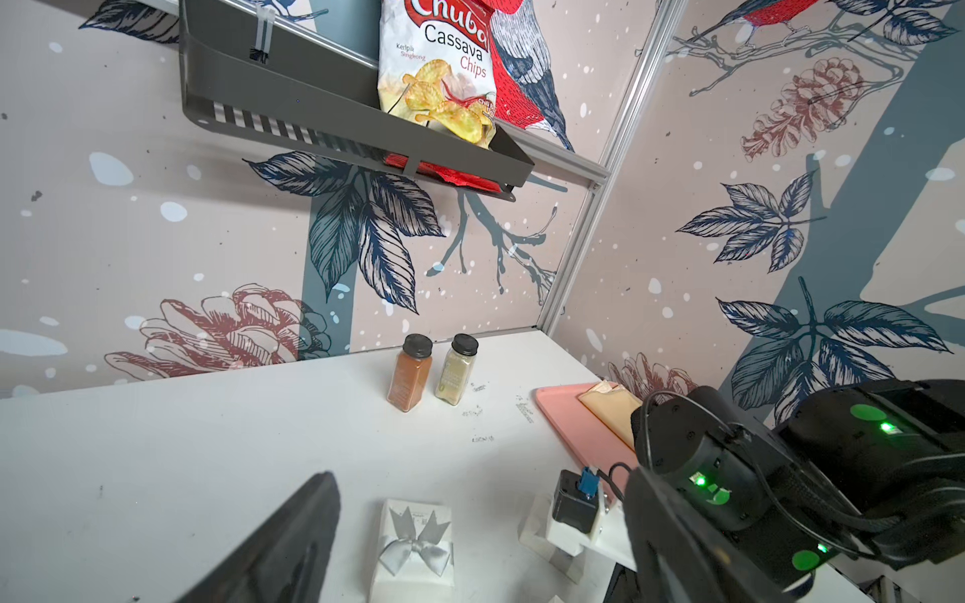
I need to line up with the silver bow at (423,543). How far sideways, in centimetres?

left 5.4 centimetres

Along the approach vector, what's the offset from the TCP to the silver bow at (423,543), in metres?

0.127 metres

